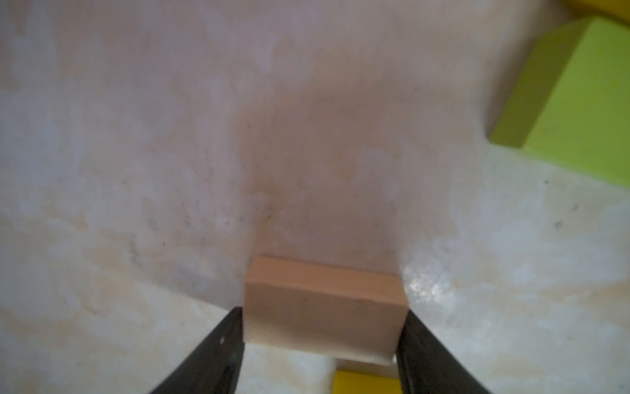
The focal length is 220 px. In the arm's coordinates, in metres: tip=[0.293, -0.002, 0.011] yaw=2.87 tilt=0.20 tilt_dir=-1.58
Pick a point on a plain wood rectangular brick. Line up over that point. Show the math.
Plain wood rectangular brick: pixel (322, 293)
Spot straight below the gripper: (318, 320)
Error right in the image ≈ 0.002 m
Error up in the image ≈ 0.022 m
Image right, in the arm's axes = (cos(yaw), sin(yaw)) = (cos(2.87), sin(2.87)) = (-0.963, 0.268)
Image up, in the arm's axes = (-sin(yaw), cos(yaw)) = (-0.268, -0.963)
Move = error right × image right + error up × image up = 0.002 × (-0.963, 0.268) + 0.022 × (-0.268, -0.963) = (-0.008, -0.021) m
New position = tip + move = (0.293, -0.002) + (-0.008, -0.021) = (0.285, -0.023) m
Distance to move = √((-0.008)² + (-0.021)²) = 0.022 m
Lined up before moving (within 0.02 m)? 0.022 ≥ 0.02, so no
